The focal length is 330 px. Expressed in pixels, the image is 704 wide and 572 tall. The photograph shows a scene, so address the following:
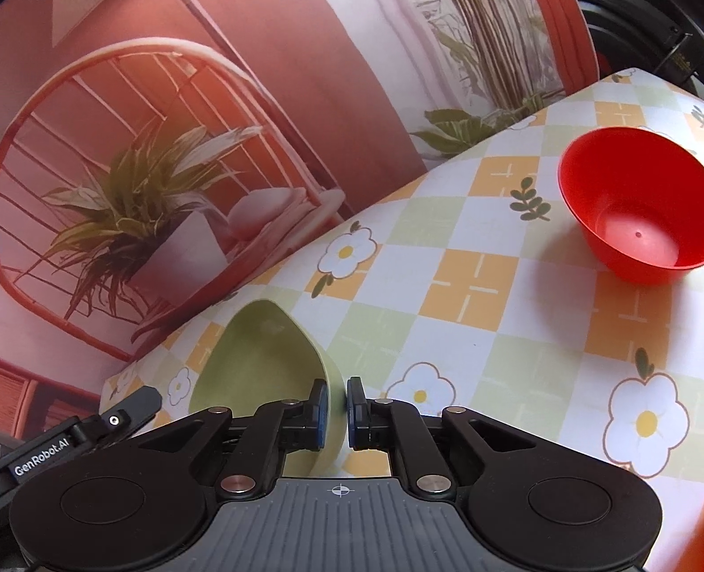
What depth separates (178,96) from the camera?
25.7 centimetres

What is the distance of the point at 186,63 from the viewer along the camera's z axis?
237 millimetres

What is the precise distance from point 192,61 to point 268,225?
224mm

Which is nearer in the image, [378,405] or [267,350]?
[378,405]

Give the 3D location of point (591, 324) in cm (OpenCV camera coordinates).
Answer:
(14.0, 1.9, 15.5)

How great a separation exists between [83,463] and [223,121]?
0.338 meters

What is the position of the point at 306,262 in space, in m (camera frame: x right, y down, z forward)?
(-0.042, -0.022, 0.310)

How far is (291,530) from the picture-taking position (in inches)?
1.66

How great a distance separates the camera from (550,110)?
0.265 m

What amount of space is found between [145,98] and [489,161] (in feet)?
1.084

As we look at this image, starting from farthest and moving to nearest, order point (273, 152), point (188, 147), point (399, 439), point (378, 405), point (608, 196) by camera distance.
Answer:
point (273, 152) → point (188, 147) → point (608, 196) → point (378, 405) → point (399, 439)

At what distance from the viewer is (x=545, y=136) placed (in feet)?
0.812

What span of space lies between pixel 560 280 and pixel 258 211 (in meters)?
0.337

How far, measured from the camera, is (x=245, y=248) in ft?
1.334

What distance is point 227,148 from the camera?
32.1cm

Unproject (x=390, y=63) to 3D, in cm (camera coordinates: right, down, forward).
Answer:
(4.6, -25.7, 31.8)

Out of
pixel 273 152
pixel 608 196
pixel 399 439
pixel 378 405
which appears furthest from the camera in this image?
pixel 273 152

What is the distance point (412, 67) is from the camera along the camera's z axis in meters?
0.329

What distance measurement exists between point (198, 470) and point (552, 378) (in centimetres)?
17.2

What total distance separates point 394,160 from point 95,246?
38.8 centimetres

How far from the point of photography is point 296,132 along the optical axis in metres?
0.346

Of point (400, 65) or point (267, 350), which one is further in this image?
point (400, 65)

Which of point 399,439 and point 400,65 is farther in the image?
point 400,65
